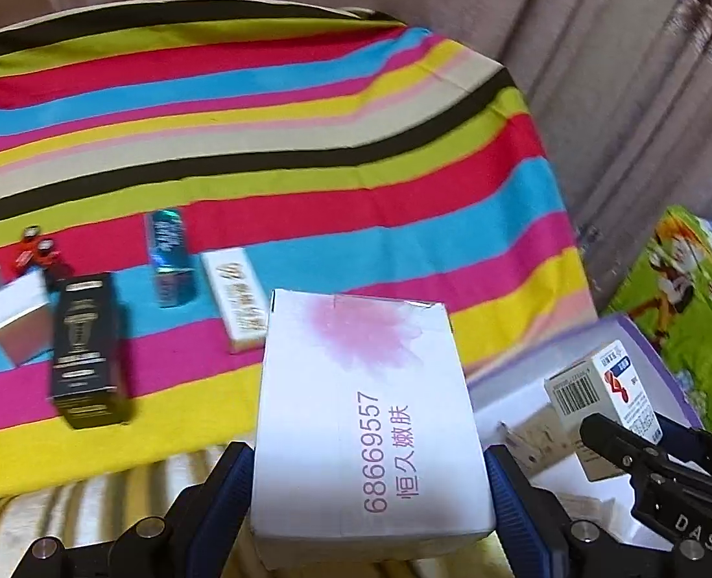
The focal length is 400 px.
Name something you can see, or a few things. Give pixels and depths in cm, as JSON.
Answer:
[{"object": "black carton", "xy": [86, 348], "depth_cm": 17.4}, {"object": "teal pack", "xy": [169, 257], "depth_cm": 23.9}, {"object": "large white carton", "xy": [366, 413], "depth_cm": 10.7}, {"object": "small red toy", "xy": [36, 251], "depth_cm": 21.1}, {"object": "striped cloth", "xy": [244, 107], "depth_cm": 49.3}]

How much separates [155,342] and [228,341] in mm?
49

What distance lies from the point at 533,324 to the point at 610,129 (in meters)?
0.855

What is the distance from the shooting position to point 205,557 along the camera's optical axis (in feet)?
0.213

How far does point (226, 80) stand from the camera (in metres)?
0.521

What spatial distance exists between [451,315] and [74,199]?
1.167 feet

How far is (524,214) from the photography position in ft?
1.199

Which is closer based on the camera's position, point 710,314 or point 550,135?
point 710,314

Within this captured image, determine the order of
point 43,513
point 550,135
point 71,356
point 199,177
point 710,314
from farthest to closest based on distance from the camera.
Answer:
point 550,135 → point 710,314 → point 199,177 → point 71,356 → point 43,513

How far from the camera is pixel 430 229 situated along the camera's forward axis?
0.384m

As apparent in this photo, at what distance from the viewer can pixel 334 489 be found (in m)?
0.090

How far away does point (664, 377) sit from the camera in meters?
0.355

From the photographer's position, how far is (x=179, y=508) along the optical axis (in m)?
0.074

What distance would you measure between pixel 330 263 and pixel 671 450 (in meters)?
0.277

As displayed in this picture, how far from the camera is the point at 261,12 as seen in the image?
20.18 inches

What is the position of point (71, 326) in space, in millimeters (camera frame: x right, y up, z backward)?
(-157, -15, -179)

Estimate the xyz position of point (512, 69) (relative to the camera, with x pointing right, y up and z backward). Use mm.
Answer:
(264, 392, -584)

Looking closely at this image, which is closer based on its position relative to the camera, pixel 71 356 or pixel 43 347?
pixel 71 356
